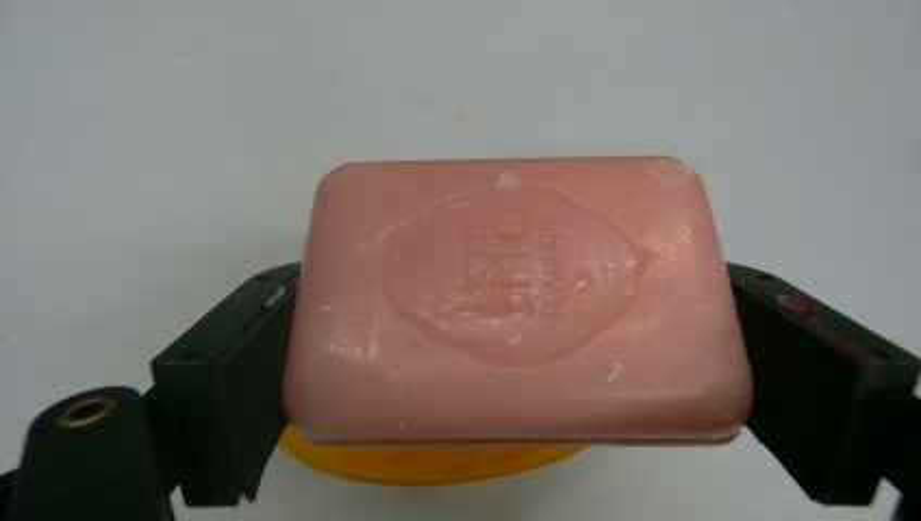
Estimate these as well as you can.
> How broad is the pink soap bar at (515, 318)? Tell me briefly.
Around 1.8in, I'd say.
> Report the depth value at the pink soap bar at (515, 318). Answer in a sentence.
The camera is 2.9in from the pink soap bar at (515, 318).
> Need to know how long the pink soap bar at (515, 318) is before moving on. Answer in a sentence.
I'd say 2.8in.
